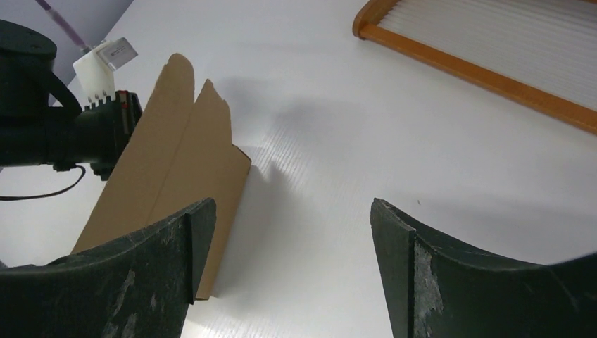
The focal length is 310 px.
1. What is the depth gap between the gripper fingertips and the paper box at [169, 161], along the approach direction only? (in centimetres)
Roughly 9.2 centimetres
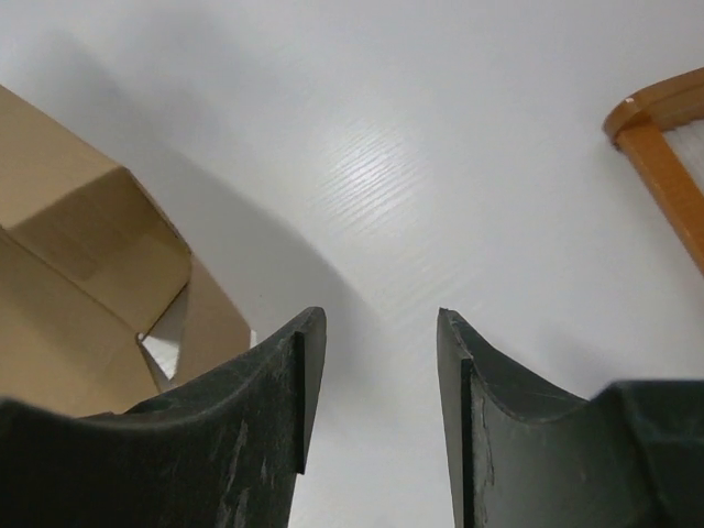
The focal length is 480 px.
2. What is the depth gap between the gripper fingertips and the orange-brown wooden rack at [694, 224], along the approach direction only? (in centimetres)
Roughly 9.2 centimetres
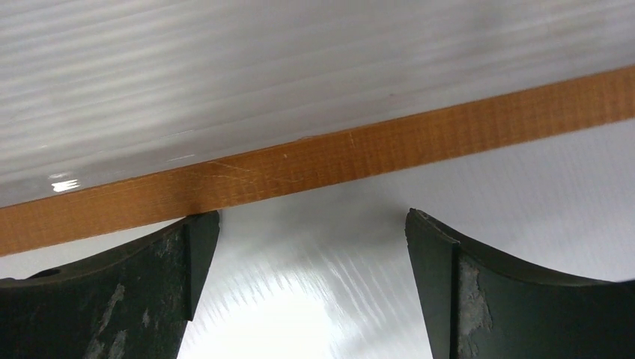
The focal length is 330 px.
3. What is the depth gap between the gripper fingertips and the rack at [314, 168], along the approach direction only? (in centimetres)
Roughly 1.5 centimetres
